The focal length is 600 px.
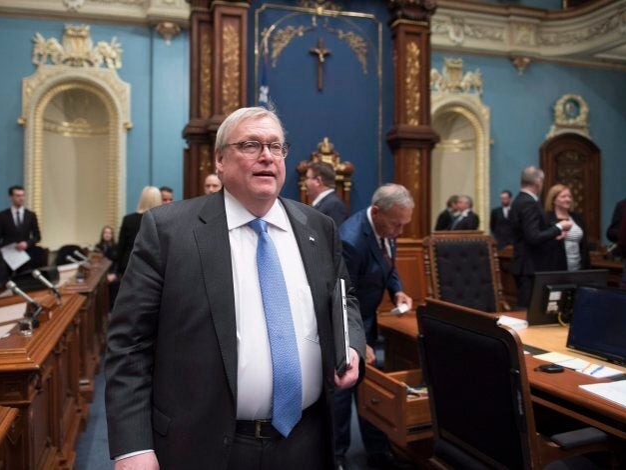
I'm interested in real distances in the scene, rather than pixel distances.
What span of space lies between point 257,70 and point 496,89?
668 cm

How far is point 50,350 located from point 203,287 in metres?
1.19

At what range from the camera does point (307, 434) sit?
1576mm

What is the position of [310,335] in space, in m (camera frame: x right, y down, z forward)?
(-0.01, 0.26, 1.56)

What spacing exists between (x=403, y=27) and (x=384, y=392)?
365cm

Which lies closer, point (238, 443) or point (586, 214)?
point (238, 443)

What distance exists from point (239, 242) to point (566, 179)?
10.6 meters

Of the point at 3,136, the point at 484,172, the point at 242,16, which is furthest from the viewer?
the point at 484,172

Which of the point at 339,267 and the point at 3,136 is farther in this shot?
the point at 3,136

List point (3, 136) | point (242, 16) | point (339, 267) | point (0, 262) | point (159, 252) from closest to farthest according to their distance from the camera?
1. point (159, 252)
2. point (339, 267)
3. point (0, 262)
4. point (242, 16)
5. point (3, 136)

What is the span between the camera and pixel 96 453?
3.32 metres

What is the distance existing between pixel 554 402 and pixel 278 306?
3.84 feet

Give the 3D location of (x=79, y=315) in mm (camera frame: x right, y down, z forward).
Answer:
(-1460, 502, 3751)

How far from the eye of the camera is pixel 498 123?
10505 millimetres

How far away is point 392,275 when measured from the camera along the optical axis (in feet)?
10.7

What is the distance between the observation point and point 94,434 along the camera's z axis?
3.61 metres

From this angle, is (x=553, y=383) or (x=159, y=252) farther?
(x=553, y=383)

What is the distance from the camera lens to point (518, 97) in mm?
10583

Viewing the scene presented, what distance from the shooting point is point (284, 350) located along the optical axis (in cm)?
147

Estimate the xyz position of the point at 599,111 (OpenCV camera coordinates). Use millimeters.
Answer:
(5302, -2282, 11097)

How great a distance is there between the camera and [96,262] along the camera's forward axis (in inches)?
237

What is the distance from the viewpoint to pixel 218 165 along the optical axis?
161 centimetres

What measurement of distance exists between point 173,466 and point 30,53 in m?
8.41
